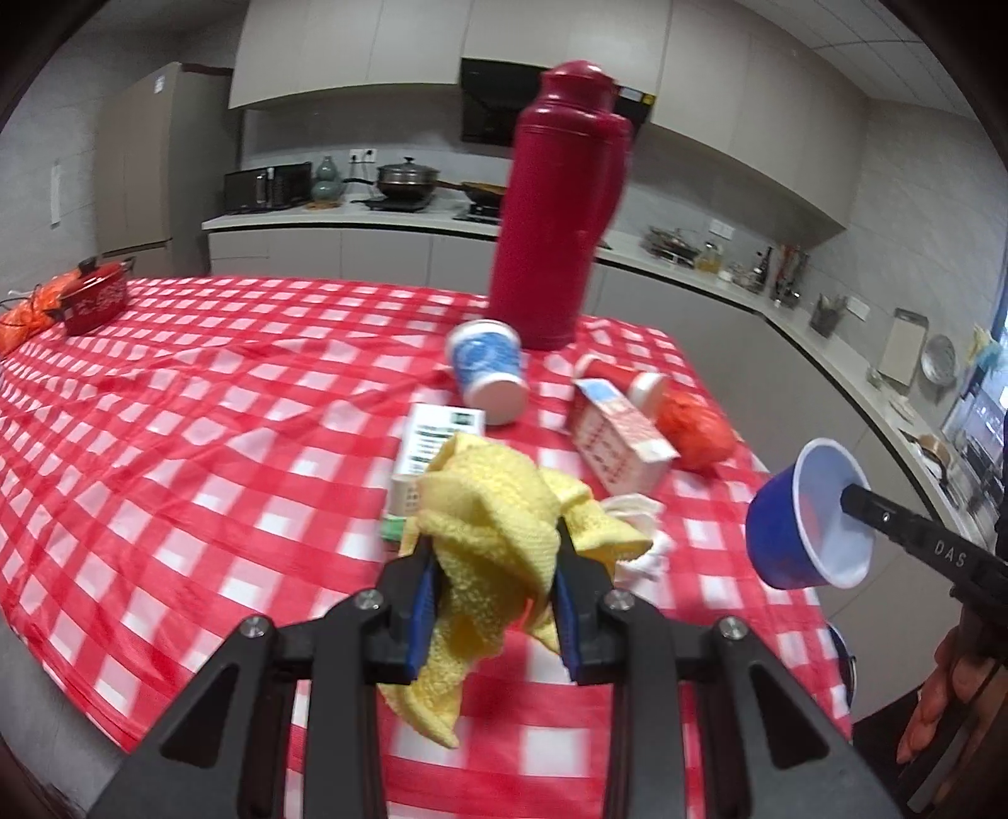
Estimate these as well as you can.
What's the actual width across the blue-patterned paper cup @ (484, 351)? I need it in centimeters. Return JSON.
=> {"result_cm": 5.7}
